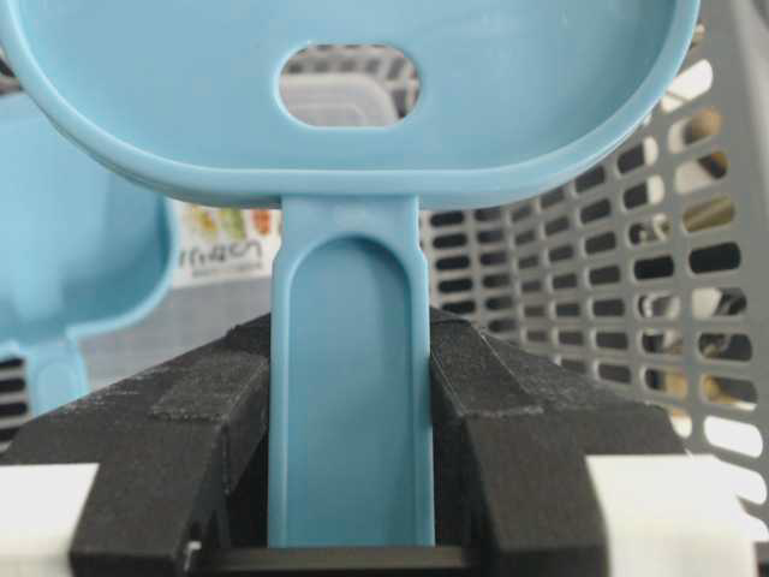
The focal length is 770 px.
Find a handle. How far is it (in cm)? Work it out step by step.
Position in the image: (57, 378)
Edge pixels: (28, 381), (85, 370)
Span in the image = √((85 − 28)² + (381 − 370)²) = 58 px
Physical span ≈ 2.6 cm
Depth = focal length × physical span ÷ span in the image = 770 × 2.6 ÷ 58 = 34.5 cm
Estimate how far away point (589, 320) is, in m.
0.382
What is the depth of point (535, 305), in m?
0.448
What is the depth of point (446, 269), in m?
0.485
